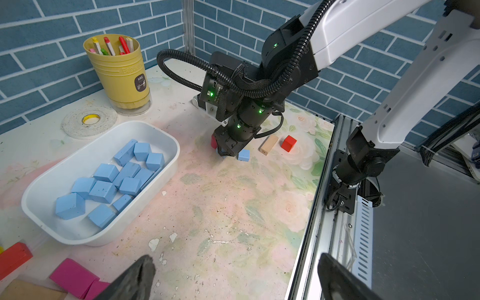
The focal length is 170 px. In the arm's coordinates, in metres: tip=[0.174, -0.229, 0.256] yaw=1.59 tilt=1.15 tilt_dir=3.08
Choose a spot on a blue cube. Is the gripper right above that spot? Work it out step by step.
Blue cube: pixel (70, 203)
Going straight down, the gripper lands at: (212, 288)
Gap right in the image ≈ -0.260 m
Gap up in the image ≈ 0.112 m
Image right, in the arm's axes = (cos(yaw), sin(yaw)) = (cos(1.59), sin(1.59)) = (-0.019, 1.000)
Image up, in the arm's axes = (-sin(yaw), cos(yaw)) = (-1.000, -0.019)
Move = gap right × image right + gap up × image up = -0.260 × (-0.019, 1.000) + 0.112 × (-1.000, -0.019) = (-0.107, -0.262) m
New position = tip + move = (0.174, -0.229) + (-0.107, -0.262) = (0.067, -0.491) m
Distance to move = √((-0.107)² + (-0.262)²) = 0.283 m
Lined up (within 0.02 m)? 0.283 ≥ 0.02, so no
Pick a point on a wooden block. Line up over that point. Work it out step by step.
Wooden block: pixel (269, 143)
Going straight down, the gripper lands at: (212, 288)
Gap right in the image ≈ 0.142 m
Gap up in the image ≈ 0.327 m
Image right, in the arm's axes = (cos(yaw), sin(yaw)) = (cos(1.59), sin(1.59)) = (-0.019, 1.000)
Image up, in the arm's axes = (-sin(yaw), cos(yaw)) = (-1.000, -0.019)
Move = gap right × image right + gap up × image up = 0.142 × (-0.019, 1.000) + 0.327 × (-1.000, -0.019) = (-0.330, 0.136) m
New position = tip + move = (0.174, -0.229) + (-0.330, 0.136) = (-0.156, -0.093) m
Distance to move = √((-0.330)² + 0.136²) = 0.357 m
Lined up before the move (within 0.02 m)? 0.357 ≥ 0.02, so no
